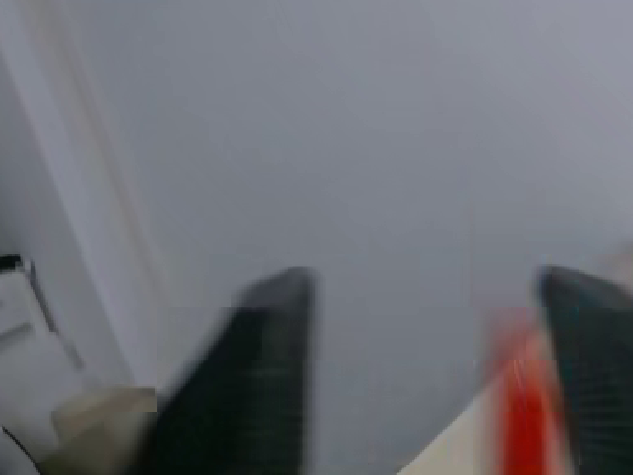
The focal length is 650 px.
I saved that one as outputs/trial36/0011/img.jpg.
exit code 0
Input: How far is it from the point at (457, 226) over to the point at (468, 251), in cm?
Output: 3.5 centimeters
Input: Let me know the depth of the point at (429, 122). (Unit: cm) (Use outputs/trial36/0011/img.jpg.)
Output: 80.7 centimeters
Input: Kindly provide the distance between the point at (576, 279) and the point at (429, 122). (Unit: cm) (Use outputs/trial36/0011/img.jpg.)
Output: 73.6 centimeters
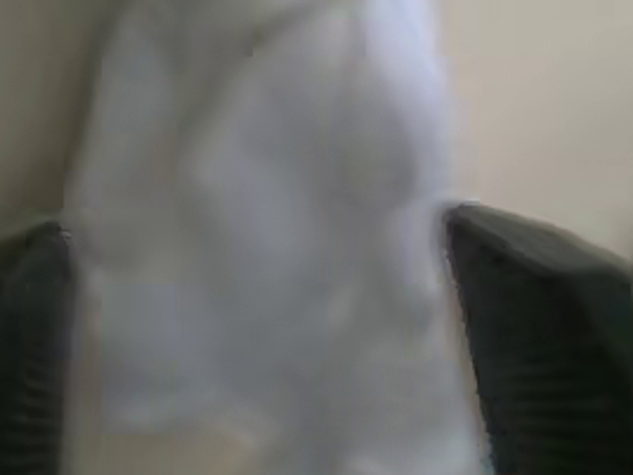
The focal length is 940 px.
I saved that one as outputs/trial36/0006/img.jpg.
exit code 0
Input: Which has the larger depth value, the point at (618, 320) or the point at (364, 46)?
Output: the point at (364, 46)
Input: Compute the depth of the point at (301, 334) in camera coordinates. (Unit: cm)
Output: 10.3 centimeters
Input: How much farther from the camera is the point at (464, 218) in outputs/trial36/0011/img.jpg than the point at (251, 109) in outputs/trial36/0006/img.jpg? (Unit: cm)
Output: 71.6 centimeters
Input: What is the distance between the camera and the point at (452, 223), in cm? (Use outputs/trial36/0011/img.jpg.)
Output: 83.4 centimeters
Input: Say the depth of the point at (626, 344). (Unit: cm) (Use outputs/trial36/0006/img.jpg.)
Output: 7.4 centimeters
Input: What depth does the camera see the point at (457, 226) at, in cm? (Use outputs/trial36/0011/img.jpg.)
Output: 83.2 centimeters
